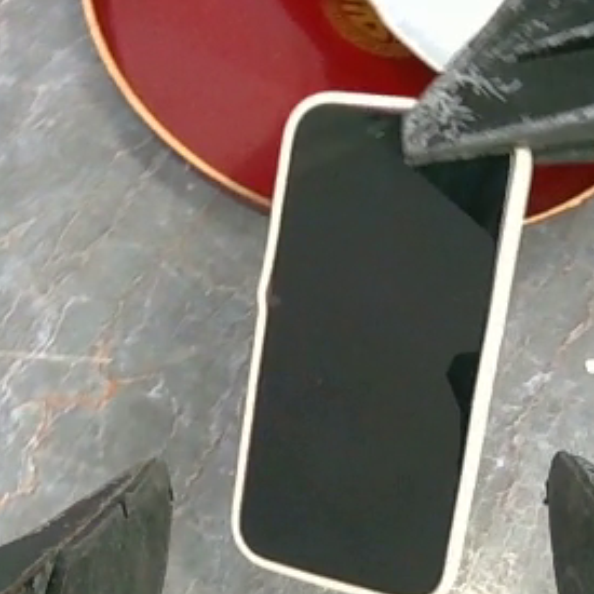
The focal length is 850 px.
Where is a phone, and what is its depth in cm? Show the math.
Pixel: (389, 262)
Opposite edges: (335, 589), (406, 165)
Size in pixels = sqrt((406 - 335)^2 + (589 - 165)^2) = 430 px
Real size: about 13.0 cm
Distance = focal length * real size / size in pixels = 850 * 13.0 / 430 = 25.7 cm
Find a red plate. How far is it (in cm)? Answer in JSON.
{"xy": [221, 20], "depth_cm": 42.0}
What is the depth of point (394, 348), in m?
0.25
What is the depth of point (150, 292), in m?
0.37
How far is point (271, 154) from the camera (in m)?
0.40
